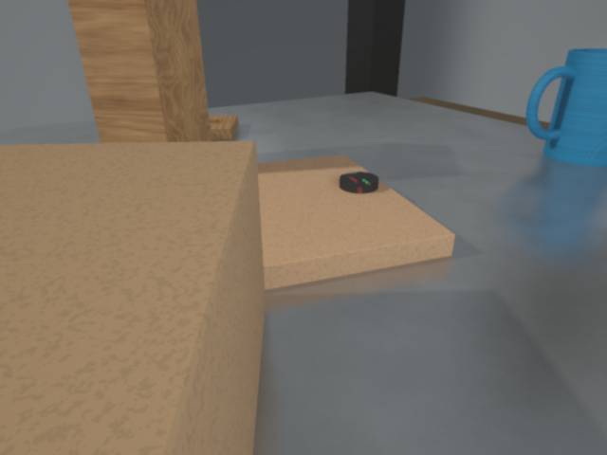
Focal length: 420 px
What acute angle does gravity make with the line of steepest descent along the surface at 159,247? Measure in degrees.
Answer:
90
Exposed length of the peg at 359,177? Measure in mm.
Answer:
7
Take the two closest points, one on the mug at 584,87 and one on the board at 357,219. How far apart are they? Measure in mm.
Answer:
175
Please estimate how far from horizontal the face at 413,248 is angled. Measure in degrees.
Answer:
90
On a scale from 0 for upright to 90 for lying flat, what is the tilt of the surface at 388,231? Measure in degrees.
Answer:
90
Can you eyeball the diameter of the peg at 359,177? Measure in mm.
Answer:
29
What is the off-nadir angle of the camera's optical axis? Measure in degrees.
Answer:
63
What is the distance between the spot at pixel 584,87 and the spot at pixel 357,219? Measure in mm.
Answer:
273
